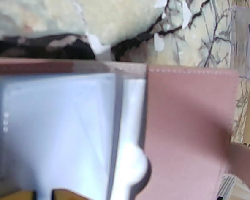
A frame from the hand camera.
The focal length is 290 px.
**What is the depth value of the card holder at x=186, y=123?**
0.140m

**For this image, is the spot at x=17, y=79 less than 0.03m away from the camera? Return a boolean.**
False

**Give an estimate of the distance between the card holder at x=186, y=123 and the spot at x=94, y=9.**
0.072m

